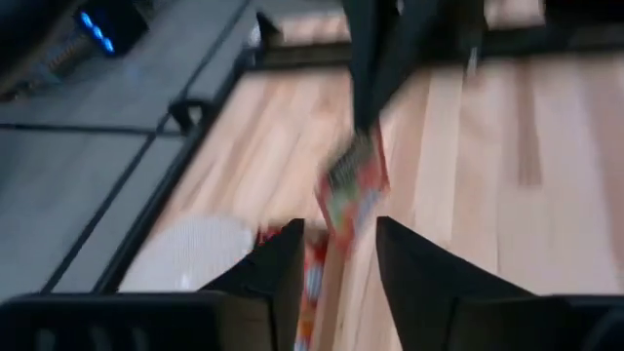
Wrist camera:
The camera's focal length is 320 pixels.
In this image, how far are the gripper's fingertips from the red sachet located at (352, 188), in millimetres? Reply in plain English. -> The gap is 49 millimeters.
